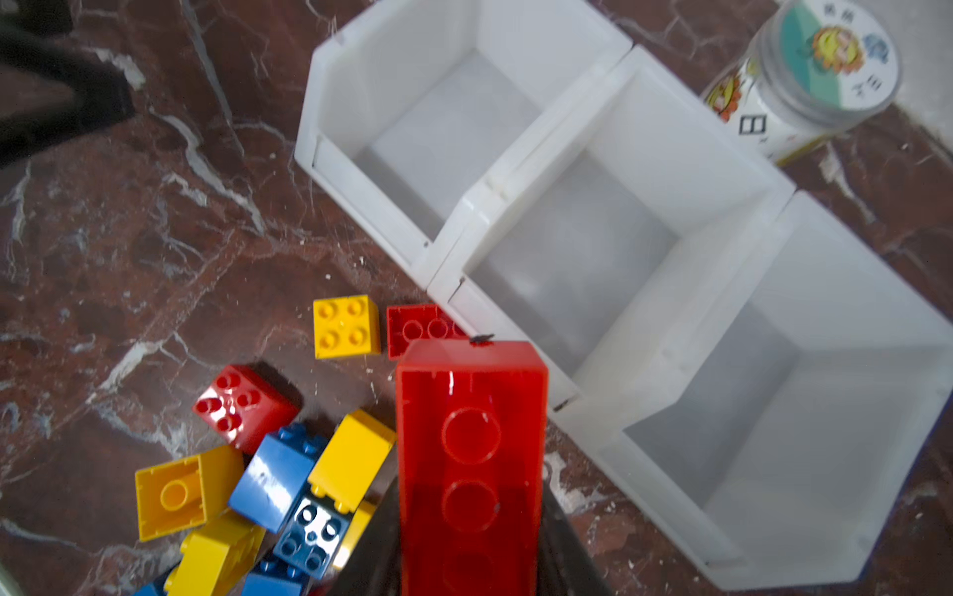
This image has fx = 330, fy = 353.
Let's figure out how wide the blue lego seen at <273, 483> is. Give it in mm. Just the number.
33

